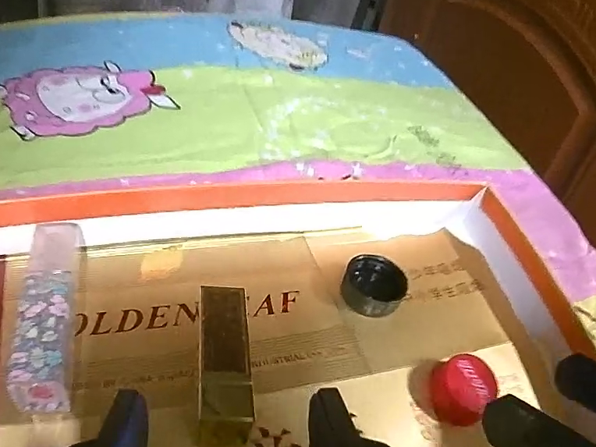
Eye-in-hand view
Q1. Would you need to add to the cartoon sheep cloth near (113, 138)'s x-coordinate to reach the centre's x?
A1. yes

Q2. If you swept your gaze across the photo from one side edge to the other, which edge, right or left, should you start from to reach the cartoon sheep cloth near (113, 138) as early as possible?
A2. left

